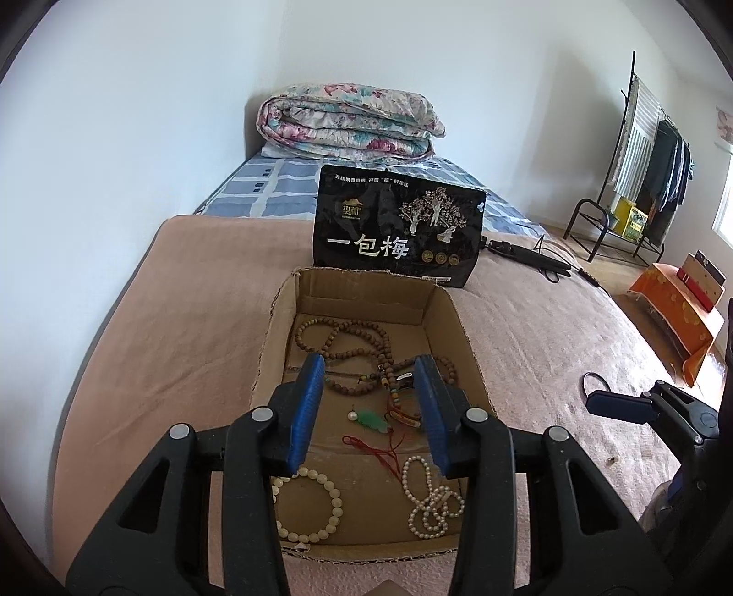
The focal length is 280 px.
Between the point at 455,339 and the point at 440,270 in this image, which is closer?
the point at 455,339

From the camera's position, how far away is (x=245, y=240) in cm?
43.6

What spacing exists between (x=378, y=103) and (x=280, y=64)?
70.8 cm

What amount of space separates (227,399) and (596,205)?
220.6 cm

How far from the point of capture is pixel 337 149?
1.002 m

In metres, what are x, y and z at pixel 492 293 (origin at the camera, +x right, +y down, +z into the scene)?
(0.202, 0.007, 0.430)

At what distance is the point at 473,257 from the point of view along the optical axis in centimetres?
39.7

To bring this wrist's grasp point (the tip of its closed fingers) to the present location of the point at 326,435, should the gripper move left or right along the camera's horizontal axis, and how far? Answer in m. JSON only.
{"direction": "left", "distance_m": 0.034}

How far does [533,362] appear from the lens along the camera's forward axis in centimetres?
31.9

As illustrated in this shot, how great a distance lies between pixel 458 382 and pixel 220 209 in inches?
22.99

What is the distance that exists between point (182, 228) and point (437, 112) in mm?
1511

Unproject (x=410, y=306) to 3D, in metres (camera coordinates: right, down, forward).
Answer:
(0.049, 0.019, 0.329)

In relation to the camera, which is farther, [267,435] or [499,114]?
[499,114]

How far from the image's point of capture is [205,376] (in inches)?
9.30

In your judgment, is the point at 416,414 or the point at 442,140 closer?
the point at 416,414

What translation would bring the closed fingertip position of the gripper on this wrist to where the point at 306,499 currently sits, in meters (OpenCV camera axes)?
(-0.046, 0.122, 0.034)

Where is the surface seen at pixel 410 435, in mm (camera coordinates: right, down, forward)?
(37, 128, 224)

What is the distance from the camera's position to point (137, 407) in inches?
7.31

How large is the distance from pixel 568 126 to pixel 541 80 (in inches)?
16.80

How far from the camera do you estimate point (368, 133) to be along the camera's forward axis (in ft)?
3.278

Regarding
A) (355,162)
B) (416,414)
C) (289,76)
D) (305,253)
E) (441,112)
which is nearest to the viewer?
(416,414)

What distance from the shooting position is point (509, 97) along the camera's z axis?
131.0 cm

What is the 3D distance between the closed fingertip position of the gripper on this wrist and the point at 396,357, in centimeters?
17.0

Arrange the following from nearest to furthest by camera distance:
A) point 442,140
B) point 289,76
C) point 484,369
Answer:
point 484,369 < point 289,76 < point 442,140

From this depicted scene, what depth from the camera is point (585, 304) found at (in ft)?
1.501

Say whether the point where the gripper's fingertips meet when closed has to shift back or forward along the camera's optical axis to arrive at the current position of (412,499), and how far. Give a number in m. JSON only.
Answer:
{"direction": "forward", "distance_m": 0.042}

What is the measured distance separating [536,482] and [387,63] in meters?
1.675
